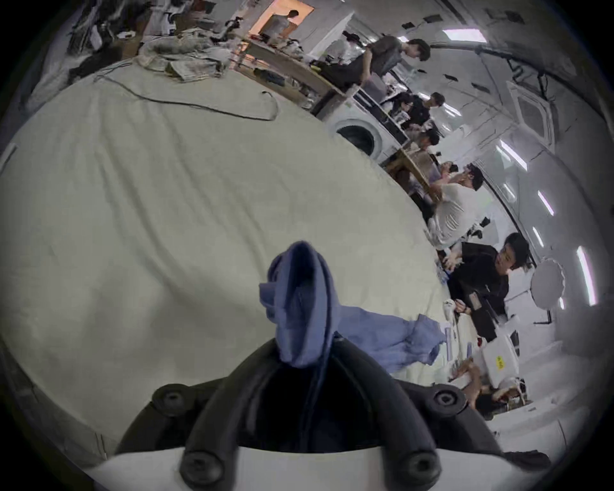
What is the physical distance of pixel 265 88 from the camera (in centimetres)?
61.2

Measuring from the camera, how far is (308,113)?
2.414 feet

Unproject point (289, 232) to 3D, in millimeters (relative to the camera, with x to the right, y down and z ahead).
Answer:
(-30, -22, 300)

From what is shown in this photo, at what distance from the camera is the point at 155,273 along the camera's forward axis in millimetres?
152

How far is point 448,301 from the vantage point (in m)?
0.699

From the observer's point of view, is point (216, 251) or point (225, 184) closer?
point (216, 251)

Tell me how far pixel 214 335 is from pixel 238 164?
0.281m

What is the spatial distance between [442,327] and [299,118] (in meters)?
1.042

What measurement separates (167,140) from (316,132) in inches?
22.12

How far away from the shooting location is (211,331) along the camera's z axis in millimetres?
168

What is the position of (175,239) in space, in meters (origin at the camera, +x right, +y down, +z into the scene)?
(-0.158, -0.008, 0.182)

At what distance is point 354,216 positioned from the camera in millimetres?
465

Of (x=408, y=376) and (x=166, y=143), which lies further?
(x=408, y=376)

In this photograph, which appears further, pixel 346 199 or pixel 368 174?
pixel 368 174

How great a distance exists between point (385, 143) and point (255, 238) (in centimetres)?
141.3

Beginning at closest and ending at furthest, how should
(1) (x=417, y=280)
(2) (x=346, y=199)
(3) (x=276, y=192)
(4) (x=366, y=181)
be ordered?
(3) (x=276, y=192), (2) (x=346, y=199), (1) (x=417, y=280), (4) (x=366, y=181)

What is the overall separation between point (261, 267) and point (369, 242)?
1.029 ft

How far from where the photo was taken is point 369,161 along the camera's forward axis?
91.1cm

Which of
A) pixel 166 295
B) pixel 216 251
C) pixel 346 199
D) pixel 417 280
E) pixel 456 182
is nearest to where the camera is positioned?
pixel 166 295

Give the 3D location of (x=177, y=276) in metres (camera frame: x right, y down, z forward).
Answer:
(-0.145, 0.034, 0.168)

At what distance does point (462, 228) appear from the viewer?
4.001 feet

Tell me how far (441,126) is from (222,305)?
8.644 meters

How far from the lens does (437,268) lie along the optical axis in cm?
88.5
